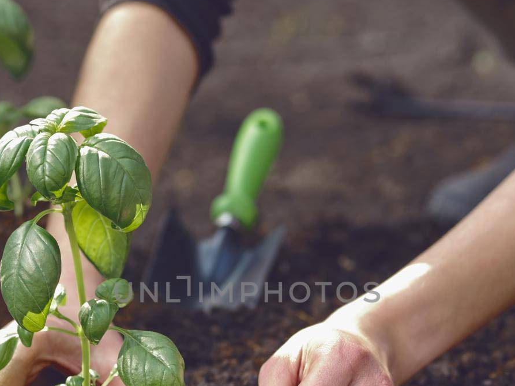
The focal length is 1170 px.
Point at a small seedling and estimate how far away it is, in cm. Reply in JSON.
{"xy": [91, 237], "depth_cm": 83.0}
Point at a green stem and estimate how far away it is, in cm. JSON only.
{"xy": [81, 302], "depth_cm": 83.3}
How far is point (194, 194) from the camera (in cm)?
156.9
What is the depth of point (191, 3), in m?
1.133
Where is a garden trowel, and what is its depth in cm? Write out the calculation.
Position in the image: (230, 243)
Edge pixels: (190, 307), (278, 116)
Apparent span = sqrt((278 - 190)^2 + (307 - 116)^2) = 210 px
True span: about 23.0 cm
Distance from the camera = focal length * true span / apparent span = 1170 * 23.0 / 210 = 128.1 cm
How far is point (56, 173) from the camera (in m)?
0.747
